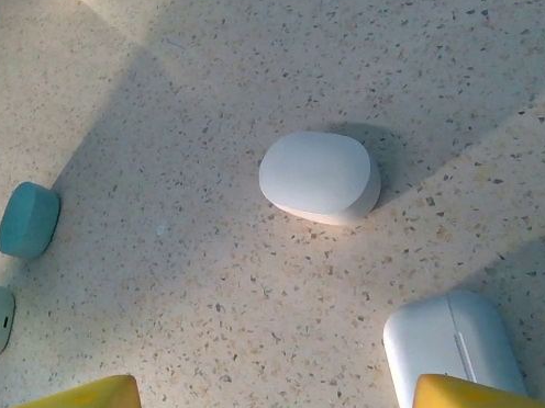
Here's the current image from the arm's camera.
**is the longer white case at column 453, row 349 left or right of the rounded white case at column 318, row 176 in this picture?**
right

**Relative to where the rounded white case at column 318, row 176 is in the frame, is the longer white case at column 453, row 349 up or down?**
down

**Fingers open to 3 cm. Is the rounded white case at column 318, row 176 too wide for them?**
yes

